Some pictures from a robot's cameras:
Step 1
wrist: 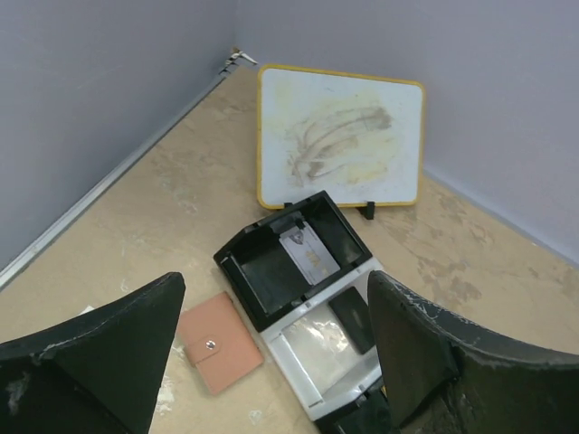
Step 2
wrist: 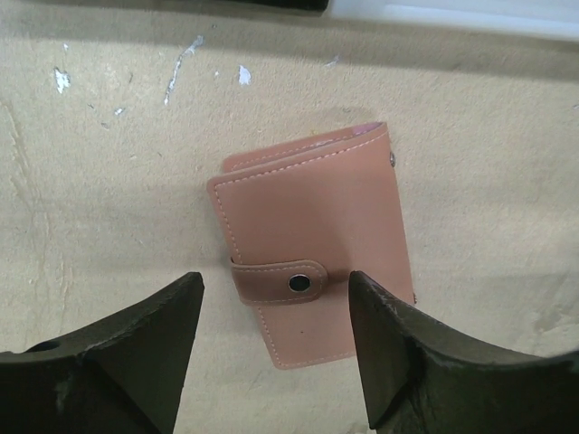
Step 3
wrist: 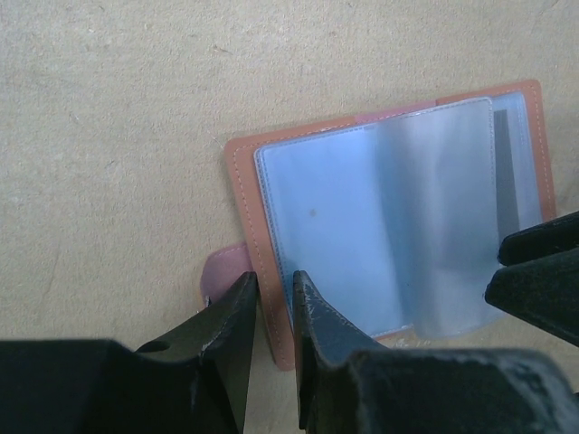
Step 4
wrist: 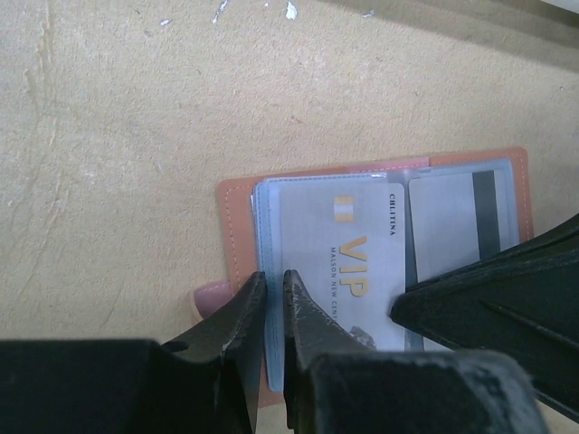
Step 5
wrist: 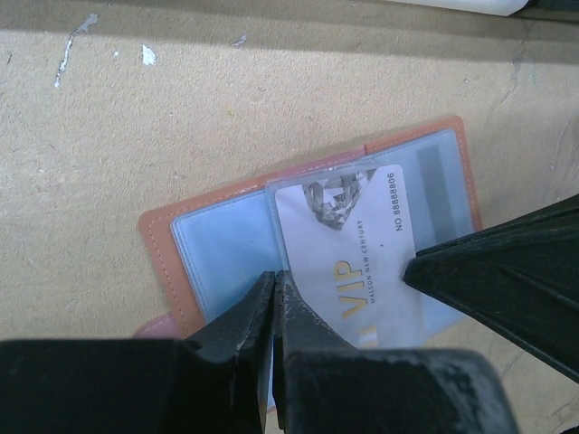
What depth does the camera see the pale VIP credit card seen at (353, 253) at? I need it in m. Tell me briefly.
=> Roughly 0.164 meters.
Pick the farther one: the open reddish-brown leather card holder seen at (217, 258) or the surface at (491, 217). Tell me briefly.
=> The surface at (491, 217).
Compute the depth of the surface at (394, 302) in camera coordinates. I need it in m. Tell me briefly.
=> Roughly 0.174 meters from the viewpoint.
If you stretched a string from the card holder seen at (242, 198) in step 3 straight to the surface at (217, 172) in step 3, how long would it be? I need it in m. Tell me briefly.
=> Around 0.015 meters.
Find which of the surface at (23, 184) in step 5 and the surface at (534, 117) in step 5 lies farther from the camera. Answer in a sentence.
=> The farther one is the surface at (534, 117) in step 5.
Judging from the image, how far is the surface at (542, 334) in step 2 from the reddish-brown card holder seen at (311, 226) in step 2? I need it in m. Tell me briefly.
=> Estimated: 0.169 meters.
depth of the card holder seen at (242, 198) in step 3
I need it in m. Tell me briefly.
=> Maybe 0.146 meters.
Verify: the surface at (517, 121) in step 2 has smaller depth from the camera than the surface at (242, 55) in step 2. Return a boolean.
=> False
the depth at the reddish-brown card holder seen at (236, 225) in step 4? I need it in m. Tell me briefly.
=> Depth: 0.153 meters.
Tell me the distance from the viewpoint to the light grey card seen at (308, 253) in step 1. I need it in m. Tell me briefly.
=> Approximately 0.547 meters.
